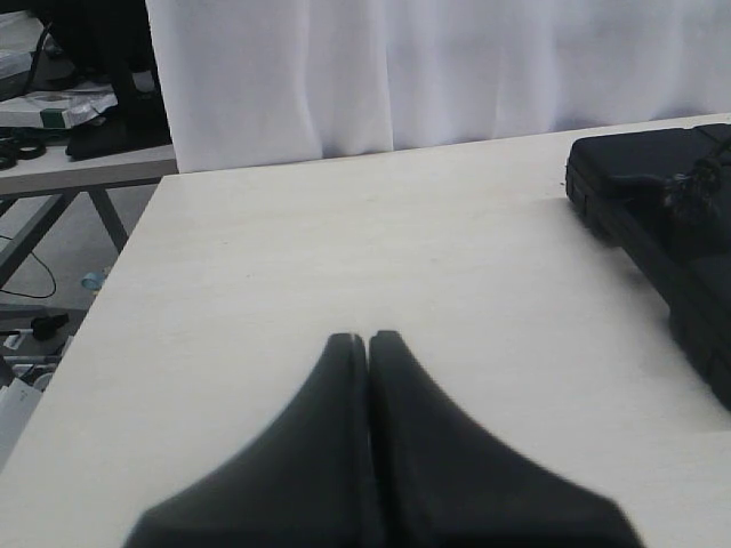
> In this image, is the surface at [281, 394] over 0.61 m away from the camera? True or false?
False
